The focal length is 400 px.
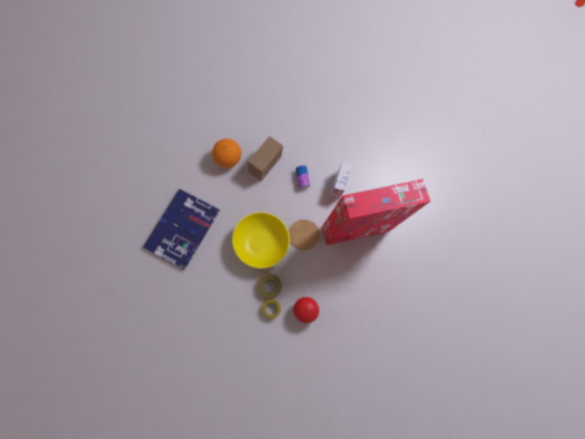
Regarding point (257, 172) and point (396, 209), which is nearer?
point (396, 209)

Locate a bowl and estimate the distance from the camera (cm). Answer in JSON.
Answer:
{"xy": [260, 239], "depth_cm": 111.0}

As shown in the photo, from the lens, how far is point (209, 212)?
1.108 meters

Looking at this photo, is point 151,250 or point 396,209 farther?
point 151,250

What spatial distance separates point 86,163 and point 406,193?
88.1cm

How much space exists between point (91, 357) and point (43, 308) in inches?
7.28

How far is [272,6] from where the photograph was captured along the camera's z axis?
1336mm

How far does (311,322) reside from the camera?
103.2 cm

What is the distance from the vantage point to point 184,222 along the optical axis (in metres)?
1.093

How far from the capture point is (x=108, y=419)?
0.950m

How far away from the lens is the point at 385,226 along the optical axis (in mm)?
1069

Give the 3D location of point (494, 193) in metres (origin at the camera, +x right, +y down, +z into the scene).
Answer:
(0.581, -0.075, 1.225)

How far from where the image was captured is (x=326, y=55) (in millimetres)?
1303

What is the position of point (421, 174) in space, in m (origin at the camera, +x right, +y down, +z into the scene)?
(0.376, -0.132, 1.219)

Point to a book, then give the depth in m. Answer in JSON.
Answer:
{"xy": [181, 229], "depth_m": 1.087}

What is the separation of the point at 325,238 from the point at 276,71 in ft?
1.821

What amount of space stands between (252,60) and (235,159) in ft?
1.231

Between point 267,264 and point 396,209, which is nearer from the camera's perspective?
point 396,209

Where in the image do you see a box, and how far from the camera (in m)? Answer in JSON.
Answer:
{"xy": [265, 158], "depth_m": 1.101}

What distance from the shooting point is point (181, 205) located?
1.105m
